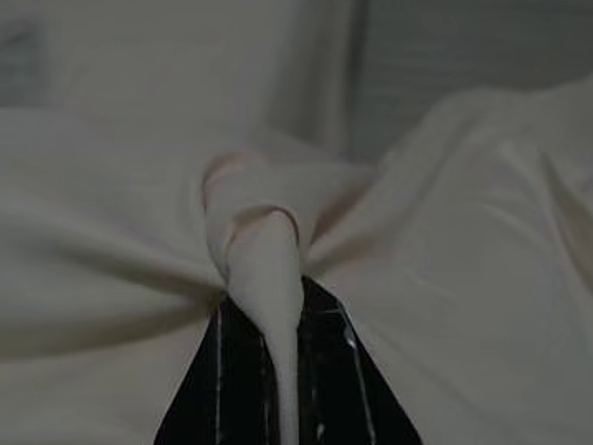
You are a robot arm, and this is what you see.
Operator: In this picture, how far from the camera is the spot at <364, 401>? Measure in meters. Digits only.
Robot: 0.077
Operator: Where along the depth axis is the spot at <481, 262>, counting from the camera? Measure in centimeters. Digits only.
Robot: 14.1
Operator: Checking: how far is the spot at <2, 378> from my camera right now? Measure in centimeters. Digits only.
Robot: 11.9
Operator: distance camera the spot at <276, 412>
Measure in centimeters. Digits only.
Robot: 7.7
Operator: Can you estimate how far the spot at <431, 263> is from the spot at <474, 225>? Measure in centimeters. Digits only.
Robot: 1.6
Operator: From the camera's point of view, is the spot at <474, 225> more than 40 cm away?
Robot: No
